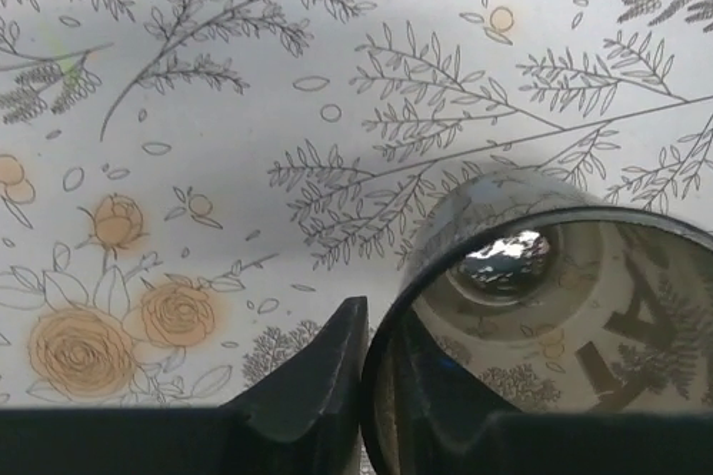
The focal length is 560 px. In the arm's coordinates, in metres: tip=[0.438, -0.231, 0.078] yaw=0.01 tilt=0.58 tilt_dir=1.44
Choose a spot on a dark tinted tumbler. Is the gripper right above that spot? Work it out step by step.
Dark tinted tumbler: at (609, 314)
Going straight down, the gripper lands at: (378, 315)
Offset right in the picture ≈ 0.084 m
Offset up in the picture ≈ -0.019 m
Picture right, in the arm's axes = (cos(yaw), sin(yaw)) = (cos(0.01), sin(0.01)) = (1.000, 0.010)
Picture up, in the arm's axes = (-sin(yaw), cos(yaw)) = (-0.010, 1.000)
Move = offset right × picture right + offset up × picture up = 0.084 × (1.000, 0.010) + (-0.019) × (-0.010, 1.000) = (0.084, -0.018) m
New position = tip + move = (0.438, -0.231) + (0.084, -0.018) = (0.522, -0.249) m
Distance to move = √(0.084² + (-0.018)²) = 0.086 m
Lined up (within 0.02 m)? 0.086 ≥ 0.02, so no
